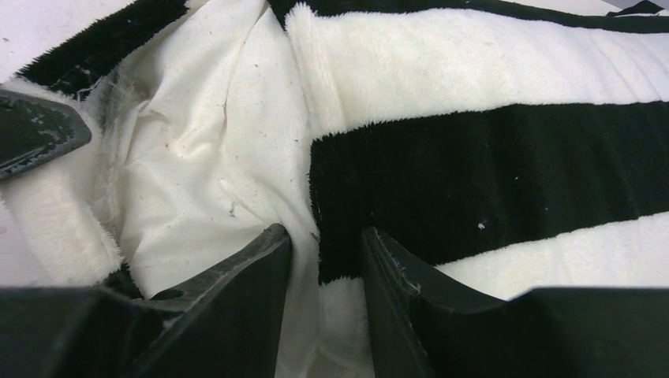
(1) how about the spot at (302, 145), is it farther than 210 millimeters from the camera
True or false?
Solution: False
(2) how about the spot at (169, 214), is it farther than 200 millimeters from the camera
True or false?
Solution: False
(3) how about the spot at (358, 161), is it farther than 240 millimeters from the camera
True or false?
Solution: False
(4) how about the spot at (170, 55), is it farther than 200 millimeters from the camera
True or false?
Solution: False
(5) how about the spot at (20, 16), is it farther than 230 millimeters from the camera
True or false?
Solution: True
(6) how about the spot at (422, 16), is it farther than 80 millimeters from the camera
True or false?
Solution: True
